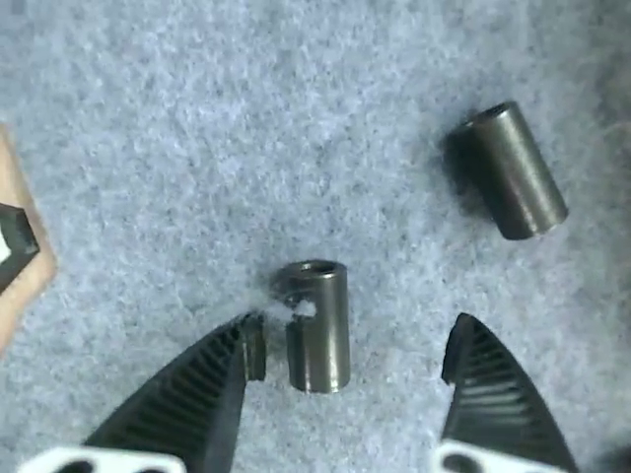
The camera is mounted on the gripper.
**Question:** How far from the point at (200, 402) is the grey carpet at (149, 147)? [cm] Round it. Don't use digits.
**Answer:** seven centimetres

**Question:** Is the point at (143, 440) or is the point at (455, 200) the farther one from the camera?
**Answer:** the point at (455, 200)

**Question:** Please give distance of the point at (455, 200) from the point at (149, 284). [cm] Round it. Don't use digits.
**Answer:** nine centimetres

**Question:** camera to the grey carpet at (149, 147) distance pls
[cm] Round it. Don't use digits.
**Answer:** twelve centimetres

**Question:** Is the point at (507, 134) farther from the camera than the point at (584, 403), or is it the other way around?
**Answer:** the point at (584, 403)

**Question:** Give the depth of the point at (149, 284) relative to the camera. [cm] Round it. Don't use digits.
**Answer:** thirteen centimetres

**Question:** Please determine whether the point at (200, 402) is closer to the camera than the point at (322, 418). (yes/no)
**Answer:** yes

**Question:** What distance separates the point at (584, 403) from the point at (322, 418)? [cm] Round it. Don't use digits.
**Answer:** nine centimetres

